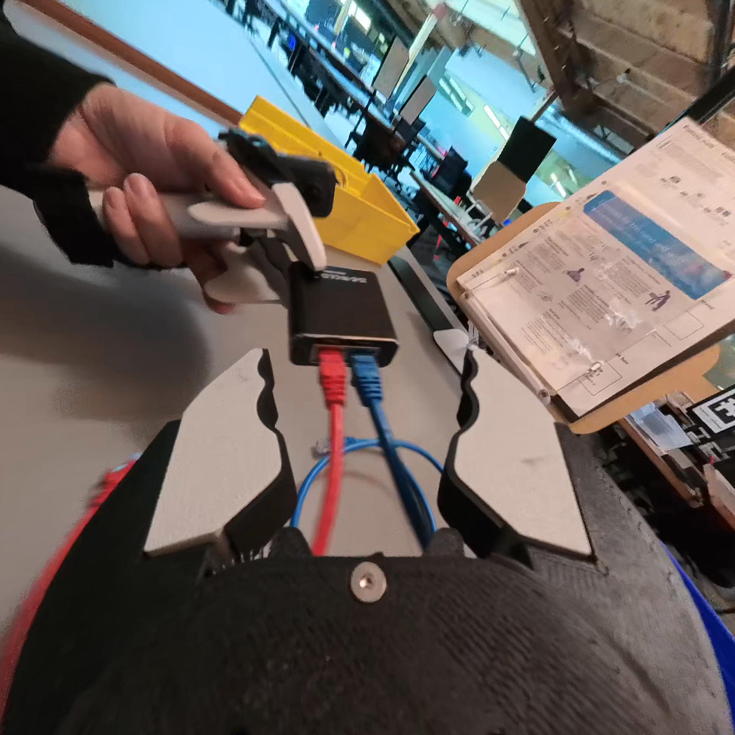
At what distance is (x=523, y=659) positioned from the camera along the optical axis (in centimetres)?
4.2

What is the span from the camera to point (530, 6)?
476.1cm

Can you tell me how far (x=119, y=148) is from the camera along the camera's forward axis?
174mm

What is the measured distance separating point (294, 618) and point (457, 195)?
5.180m

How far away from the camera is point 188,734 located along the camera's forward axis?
0.037m

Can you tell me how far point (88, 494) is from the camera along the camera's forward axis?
170 millimetres

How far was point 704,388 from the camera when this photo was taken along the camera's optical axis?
2555 mm

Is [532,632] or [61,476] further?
[61,476]

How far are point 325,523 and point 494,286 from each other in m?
0.479

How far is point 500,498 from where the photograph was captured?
0.067 meters

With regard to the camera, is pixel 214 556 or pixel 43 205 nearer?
pixel 214 556

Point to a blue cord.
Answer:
(371, 394)

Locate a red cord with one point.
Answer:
(333, 402)

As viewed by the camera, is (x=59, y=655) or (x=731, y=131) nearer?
(x=59, y=655)

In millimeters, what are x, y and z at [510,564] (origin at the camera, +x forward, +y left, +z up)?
(62, -29, -39)

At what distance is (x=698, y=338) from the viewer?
0.411 metres

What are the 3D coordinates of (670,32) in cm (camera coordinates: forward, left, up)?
(388.0, -381.7, 421.7)

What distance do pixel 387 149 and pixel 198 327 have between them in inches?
155.80

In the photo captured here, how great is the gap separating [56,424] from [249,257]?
15.3 centimetres
